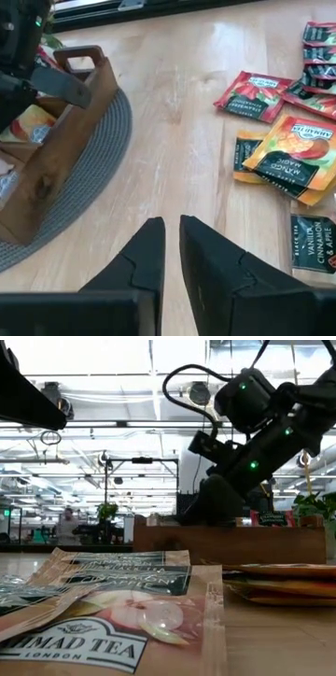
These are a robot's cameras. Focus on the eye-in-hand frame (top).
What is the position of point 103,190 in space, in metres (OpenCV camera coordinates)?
(-0.063, 0.022, 0.293)

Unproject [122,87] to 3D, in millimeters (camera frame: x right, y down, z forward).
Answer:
(-65, -112, 417)

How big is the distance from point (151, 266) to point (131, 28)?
558 mm

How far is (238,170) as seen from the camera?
0.900 ft

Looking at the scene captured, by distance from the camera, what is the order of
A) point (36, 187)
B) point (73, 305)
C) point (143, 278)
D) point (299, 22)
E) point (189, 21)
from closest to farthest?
point (73, 305) < point (143, 278) < point (36, 187) < point (299, 22) < point (189, 21)

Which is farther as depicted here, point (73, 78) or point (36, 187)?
point (36, 187)

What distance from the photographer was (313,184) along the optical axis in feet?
0.781

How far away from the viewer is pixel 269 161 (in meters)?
0.263

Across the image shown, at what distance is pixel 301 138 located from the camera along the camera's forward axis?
268 mm

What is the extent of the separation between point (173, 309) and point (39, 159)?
174 mm

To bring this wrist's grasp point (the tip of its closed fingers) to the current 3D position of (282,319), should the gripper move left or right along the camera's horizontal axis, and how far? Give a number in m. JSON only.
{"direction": "right", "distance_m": 0.016}

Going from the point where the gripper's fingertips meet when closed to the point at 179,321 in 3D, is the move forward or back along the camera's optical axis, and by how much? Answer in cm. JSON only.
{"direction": "forward", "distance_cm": 9.3}

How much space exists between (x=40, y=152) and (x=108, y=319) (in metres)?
0.265

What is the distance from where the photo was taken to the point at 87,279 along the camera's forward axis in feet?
0.764

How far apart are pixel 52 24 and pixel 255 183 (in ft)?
1.825

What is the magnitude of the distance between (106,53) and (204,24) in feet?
0.543

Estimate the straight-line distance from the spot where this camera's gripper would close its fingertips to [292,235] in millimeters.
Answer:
147

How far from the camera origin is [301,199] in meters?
0.237

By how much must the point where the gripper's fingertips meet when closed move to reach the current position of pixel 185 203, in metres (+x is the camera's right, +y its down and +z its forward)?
(0.014, 0.010, 0.158)

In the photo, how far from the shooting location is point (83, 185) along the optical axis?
300mm

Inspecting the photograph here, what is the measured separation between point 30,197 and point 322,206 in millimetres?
242

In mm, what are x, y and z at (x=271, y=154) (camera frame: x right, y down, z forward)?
(88, -12, 267)

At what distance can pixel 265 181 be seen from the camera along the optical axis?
0.864ft

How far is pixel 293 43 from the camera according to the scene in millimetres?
410

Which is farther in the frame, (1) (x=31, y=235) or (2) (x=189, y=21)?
(2) (x=189, y=21)

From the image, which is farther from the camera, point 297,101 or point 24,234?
point 297,101

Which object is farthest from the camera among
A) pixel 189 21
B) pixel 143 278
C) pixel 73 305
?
pixel 189 21
